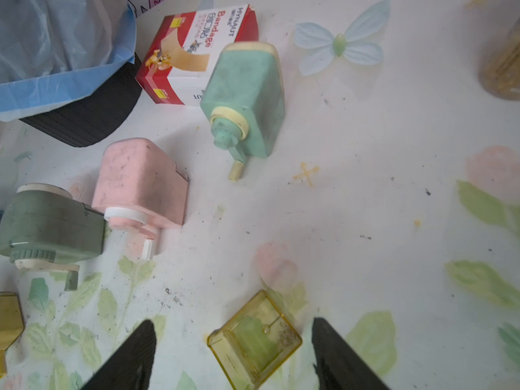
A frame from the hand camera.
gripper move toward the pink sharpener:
Left by 7.7 cm; up by 1.8 cm; forward by 10.5 cm
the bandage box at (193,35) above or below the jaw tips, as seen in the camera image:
Above
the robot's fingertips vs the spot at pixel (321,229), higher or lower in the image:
Lower
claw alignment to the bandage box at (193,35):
Left by 5.0 cm; up by 14.0 cm
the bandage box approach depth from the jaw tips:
26.0 cm
